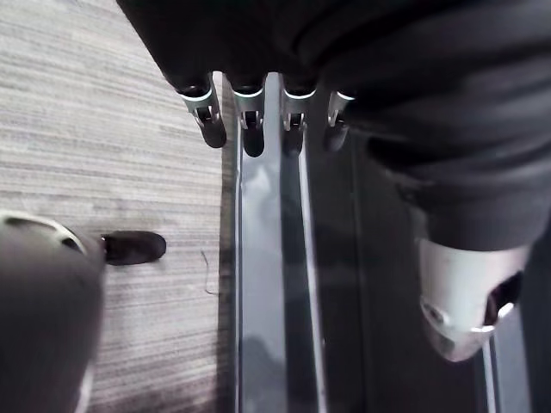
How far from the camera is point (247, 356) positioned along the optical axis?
19.08 inches

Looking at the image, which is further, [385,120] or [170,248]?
[170,248]

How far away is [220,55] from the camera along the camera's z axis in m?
0.08

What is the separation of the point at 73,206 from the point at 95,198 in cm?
3.8

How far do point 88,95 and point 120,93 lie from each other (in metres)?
0.06

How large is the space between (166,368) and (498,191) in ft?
2.07

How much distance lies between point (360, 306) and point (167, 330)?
17.23 inches

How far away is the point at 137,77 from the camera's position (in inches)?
23.17

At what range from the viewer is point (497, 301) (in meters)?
0.08

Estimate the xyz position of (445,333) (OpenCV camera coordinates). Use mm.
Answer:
(58, 42, 93)

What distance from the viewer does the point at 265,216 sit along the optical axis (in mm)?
547

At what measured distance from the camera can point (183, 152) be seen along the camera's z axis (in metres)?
0.61

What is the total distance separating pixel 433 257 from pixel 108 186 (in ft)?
1.97

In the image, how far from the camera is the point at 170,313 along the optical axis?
1.797 feet

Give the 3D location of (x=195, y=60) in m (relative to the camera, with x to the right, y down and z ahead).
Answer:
(-0.027, -0.047, 0.080)

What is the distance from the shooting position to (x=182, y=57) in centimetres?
7.9

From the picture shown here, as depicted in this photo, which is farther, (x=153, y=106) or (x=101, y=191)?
(x=153, y=106)

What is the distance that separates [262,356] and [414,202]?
50.7cm

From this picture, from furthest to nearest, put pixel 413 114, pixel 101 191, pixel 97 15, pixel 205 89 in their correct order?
pixel 97 15, pixel 101 191, pixel 205 89, pixel 413 114

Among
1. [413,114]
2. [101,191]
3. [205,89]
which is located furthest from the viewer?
[101,191]

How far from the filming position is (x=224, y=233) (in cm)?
63.0

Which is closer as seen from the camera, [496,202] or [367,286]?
[496,202]

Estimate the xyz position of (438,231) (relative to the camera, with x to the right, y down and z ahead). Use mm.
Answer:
(45, 5, 76)
